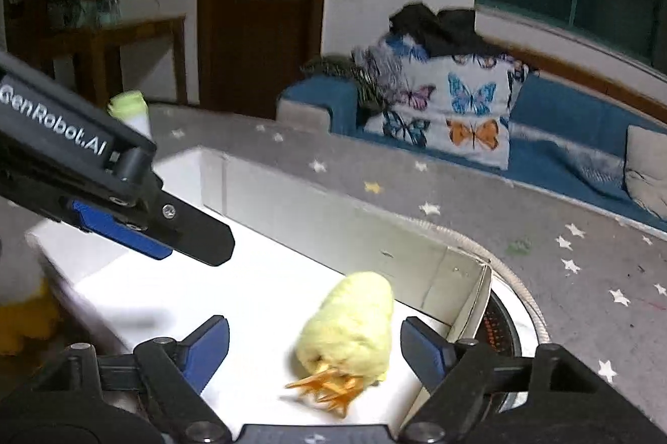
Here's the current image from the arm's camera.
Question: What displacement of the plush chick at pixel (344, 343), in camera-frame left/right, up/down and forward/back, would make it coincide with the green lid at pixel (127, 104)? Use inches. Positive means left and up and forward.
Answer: (11.8, 10.0, 11.8)

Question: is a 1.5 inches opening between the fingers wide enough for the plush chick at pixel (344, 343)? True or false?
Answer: false

